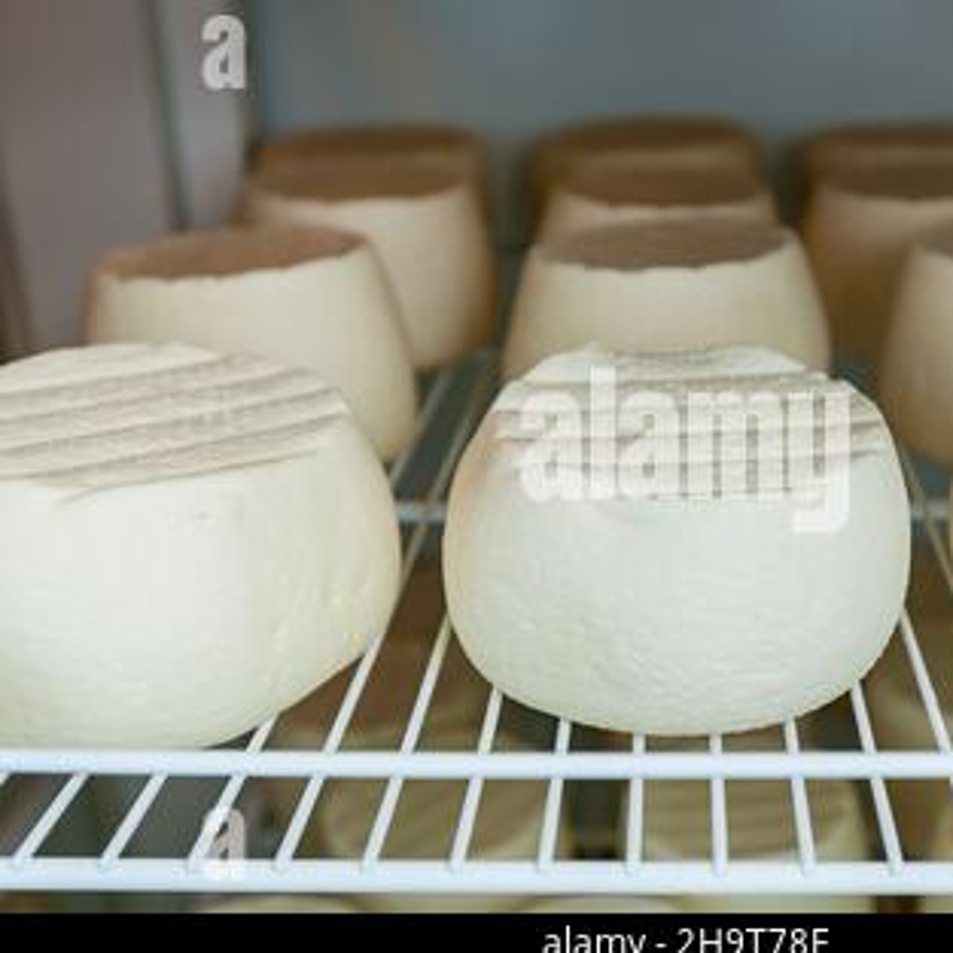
Input: how wide would u say the cylindrical cheese seen at (677,543) is
Answer in centimetres.
Output: 12.8 centimetres
